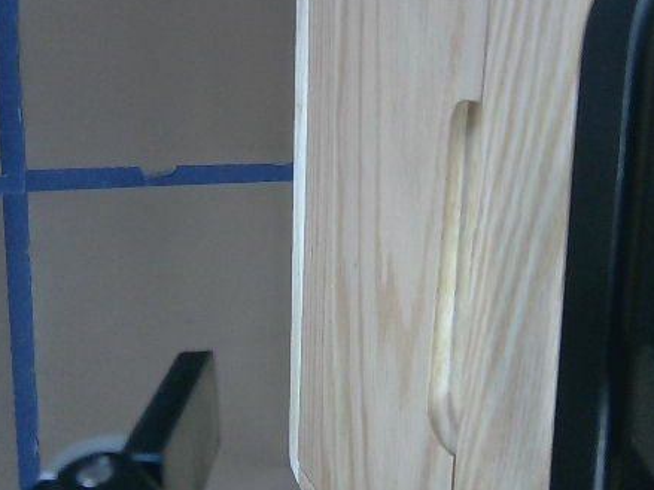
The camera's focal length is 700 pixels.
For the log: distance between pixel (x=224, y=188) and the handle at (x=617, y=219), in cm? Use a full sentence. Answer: distance from pixel (x=224, y=188) to the handle at (x=617, y=219) is roughly 24.9 cm
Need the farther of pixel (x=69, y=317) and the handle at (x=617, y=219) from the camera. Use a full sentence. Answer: For pixel (x=69, y=317) versus the handle at (x=617, y=219), the deeper object is pixel (x=69, y=317).
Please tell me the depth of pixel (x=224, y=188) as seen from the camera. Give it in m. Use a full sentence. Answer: The range from the camera to pixel (x=224, y=188) is 0.352 m.
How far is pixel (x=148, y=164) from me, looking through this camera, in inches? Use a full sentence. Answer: Looking through the camera, pixel (x=148, y=164) is about 13.2 in away.
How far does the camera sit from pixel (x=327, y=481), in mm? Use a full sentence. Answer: Pixel (x=327, y=481) appears at a camera distance of 354 mm.
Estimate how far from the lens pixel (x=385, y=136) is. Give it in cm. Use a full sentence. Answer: Relative to the camera, pixel (x=385, y=136) sits at a depth of 26.5 cm.
